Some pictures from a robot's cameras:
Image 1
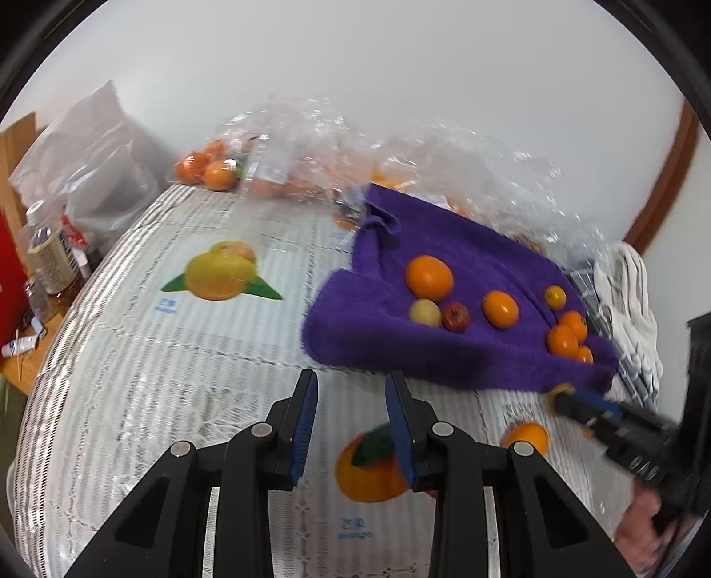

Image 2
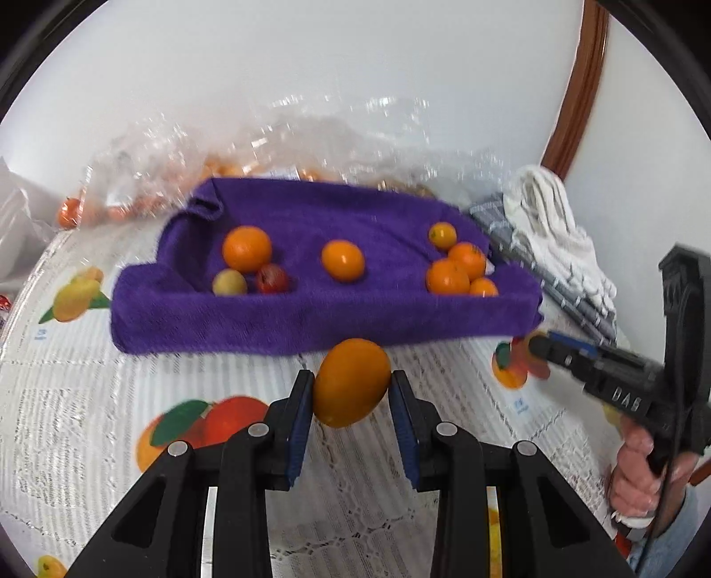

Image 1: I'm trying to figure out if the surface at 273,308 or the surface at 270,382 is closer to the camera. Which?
The surface at 270,382.
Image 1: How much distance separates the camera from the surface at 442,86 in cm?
27.6 cm.
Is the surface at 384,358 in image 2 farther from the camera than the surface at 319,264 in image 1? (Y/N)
N.
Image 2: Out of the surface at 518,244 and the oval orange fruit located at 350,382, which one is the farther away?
The surface at 518,244.
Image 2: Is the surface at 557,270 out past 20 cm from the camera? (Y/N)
Y.
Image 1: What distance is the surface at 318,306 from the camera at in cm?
15.2 cm.
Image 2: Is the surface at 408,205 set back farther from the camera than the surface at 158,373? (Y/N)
Y.
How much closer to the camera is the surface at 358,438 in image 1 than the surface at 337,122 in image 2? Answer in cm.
18.6 cm.
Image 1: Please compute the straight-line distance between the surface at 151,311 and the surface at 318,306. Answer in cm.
11.2 cm.
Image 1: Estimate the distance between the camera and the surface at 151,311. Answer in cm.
14.4 cm.
